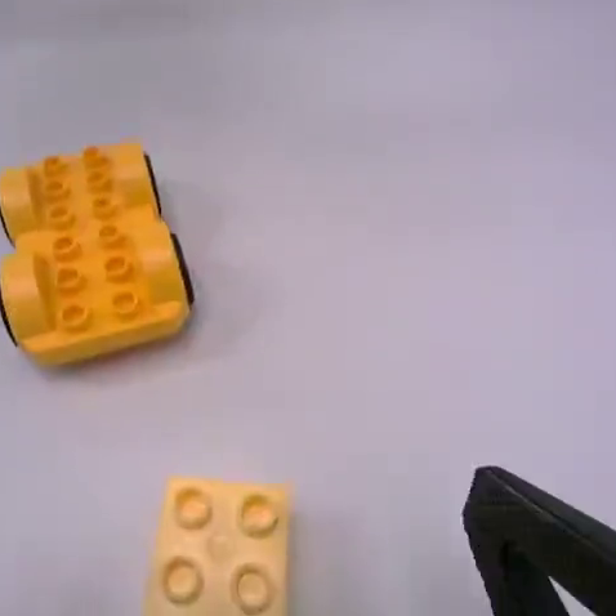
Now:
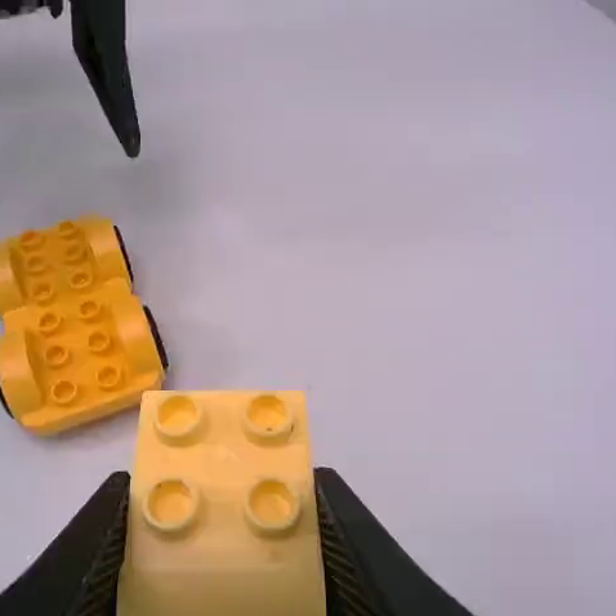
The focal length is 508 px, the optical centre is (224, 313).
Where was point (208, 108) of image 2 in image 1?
[251, 59]
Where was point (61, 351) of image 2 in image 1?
[74, 274]
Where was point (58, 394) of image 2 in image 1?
[66, 318]
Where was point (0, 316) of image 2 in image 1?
[13, 240]
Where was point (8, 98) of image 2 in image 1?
[45, 47]
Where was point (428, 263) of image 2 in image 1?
[491, 216]
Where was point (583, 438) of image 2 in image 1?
out of view
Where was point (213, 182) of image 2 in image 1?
[253, 128]
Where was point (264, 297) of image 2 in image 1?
[304, 242]
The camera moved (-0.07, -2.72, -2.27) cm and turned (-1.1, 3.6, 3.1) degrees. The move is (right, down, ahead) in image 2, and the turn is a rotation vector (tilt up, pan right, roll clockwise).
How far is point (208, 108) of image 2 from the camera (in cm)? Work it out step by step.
Match in image 1: (251, 59)
Lens distortion: small
With the camera's turn undone = (251, 59) rotated by (1.1, -3.6, -3.1) degrees = (205, 47)
Parallax in y = 47 − 108 = -61 px
Pixels from centre = 47 − 313 = -266 px
Depth = (focal length × move down − pixels from centre × move ahead) / parallax = (508 × (-2.72) − (-266) × (-2.27)) / (-61) = (-1381.76 − 603.82) / (-61) = -1985.58 / (-61) = 32.6 cm
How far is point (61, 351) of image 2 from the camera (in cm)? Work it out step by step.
Match in image 1: (74, 274)
Lens distortion: small
With the camera's turn undone = (74, 274) rotated by (1.1, -3.6, -3.1) degrees = (36, 272)
Parallax in y = 272 − 351 = -79 px
Pixels from centre = 272 − 313 = -41 px
Depth = (focal length × move down − pixels from centre × move ahead) / parallax = (508 × (-2.72) − (-41) × (-2.27)) / (-79) = (-1381.76 − 93.07) / (-79) = -1474.83 / (-79) = 18.7 cm
